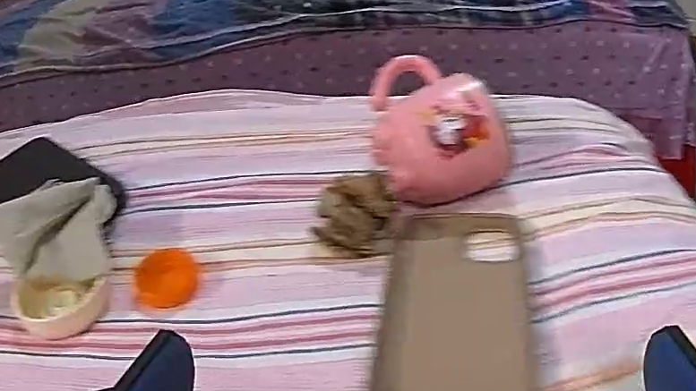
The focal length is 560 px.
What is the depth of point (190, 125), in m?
0.437
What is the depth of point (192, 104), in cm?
45.7
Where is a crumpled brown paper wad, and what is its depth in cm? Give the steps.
Location: (354, 216)
Endpoints: (341, 250), (366, 173)
Apparent span = sqrt((366 - 341)^2 + (250 - 173)^2) = 81 px
Real span: about 4.7 cm
Distance = focal length * real span / apparent span = 560 * 4.7 / 81 = 32.5 cm
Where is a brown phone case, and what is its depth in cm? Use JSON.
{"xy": [457, 324], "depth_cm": 26.7}
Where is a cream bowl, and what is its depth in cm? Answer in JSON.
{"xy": [63, 306], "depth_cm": 26.1}
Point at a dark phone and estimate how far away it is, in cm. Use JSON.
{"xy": [36, 167], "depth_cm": 37.2}
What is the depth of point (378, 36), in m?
0.865
